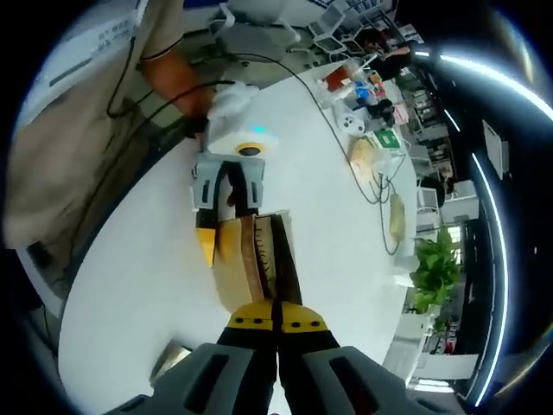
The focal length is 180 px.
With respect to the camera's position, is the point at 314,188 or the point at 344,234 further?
the point at 344,234

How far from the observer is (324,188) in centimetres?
43.1

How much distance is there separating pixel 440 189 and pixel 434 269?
2903 millimetres

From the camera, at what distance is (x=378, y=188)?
0.652 m

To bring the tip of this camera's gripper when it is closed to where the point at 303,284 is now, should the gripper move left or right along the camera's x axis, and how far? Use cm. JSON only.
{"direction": "right", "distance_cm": 2.8}

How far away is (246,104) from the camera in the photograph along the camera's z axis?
0.156 meters

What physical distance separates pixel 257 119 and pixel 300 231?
0.247m

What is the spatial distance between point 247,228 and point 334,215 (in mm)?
341

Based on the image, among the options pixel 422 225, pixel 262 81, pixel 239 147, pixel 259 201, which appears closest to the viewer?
pixel 239 147

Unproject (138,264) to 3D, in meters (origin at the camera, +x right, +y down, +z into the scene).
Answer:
(-0.193, 0.068, 0.180)

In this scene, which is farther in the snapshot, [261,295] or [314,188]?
[314,188]

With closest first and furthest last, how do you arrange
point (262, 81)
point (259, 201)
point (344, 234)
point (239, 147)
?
point (239, 147) < point (259, 201) < point (344, 234) < point (262, 81)

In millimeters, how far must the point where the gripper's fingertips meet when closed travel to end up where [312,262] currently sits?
256

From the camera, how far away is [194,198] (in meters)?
0.189

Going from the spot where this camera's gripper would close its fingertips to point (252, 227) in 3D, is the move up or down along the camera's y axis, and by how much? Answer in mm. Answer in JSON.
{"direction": "up", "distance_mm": 44}

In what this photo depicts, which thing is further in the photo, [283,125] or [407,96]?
[407,96]

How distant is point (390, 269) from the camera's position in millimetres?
666

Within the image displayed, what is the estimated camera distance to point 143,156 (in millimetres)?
282

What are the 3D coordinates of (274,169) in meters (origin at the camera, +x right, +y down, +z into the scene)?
(-0.019, -0.082, 0.344)

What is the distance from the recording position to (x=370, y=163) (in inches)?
20.00

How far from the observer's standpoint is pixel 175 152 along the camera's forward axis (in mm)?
231

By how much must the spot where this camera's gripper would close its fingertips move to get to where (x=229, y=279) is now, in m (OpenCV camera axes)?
(-0.073, 0.020, 0.063)

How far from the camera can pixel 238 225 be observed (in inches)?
6.15

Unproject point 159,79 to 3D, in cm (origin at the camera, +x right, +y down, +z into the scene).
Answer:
(-22.4, -23.9, 20.4)

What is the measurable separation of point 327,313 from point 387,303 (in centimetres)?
45.0

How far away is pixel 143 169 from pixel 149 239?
0.184 meters

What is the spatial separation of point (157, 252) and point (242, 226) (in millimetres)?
155
